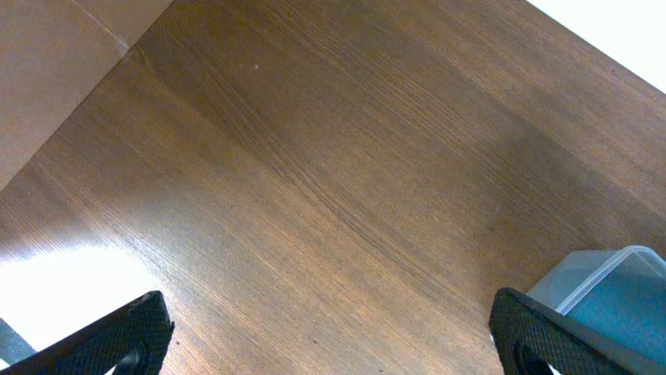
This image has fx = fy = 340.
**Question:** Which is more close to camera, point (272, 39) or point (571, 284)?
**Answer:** point (571, 284)

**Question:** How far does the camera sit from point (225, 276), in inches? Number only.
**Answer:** 17.6

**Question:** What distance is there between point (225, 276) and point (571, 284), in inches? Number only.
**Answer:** 15.9

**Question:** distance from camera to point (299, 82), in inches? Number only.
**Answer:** 19.0

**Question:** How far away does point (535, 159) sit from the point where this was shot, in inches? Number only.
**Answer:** 18.0

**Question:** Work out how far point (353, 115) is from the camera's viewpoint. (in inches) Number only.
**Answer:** 18.6

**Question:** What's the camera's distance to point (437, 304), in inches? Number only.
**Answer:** 17.2

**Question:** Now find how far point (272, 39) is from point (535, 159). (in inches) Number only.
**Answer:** 16.1

